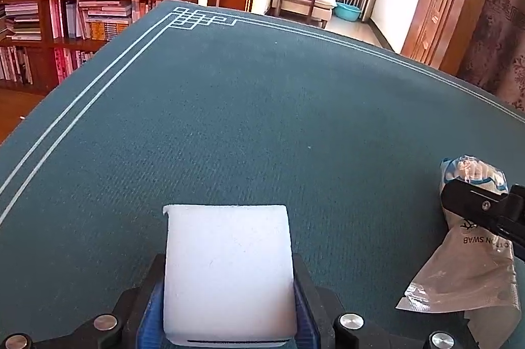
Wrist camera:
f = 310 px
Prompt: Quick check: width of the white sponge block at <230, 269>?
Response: 4.3 cm

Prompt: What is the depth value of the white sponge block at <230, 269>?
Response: 10.2 cm

